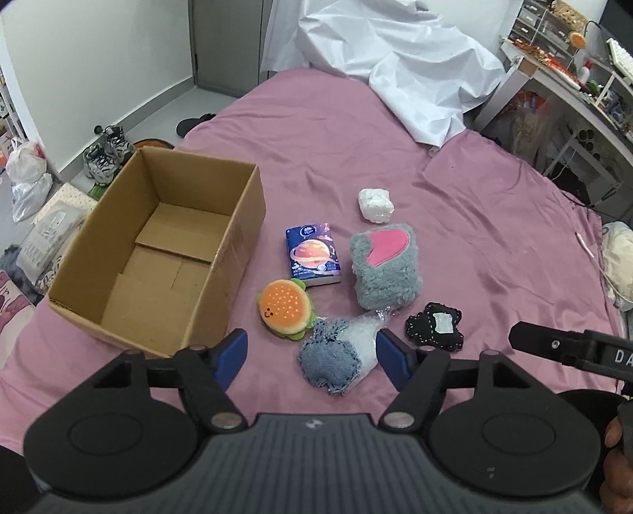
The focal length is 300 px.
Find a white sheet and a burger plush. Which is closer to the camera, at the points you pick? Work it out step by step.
White sheet: at (396, 67), depth ≈ 57.2 cm
Burger plush: at (285, 308), depth ≈ 27.6 cm
Depths: 27.6 < 57.2
Closer to the camera: burger plush
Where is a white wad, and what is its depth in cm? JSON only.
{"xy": [376, 205], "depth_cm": 34.7}
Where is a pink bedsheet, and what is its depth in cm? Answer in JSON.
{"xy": [495, 237], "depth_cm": 37.5}
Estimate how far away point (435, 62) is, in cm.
54.9
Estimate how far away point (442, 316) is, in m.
0.282
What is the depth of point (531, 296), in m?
0.311
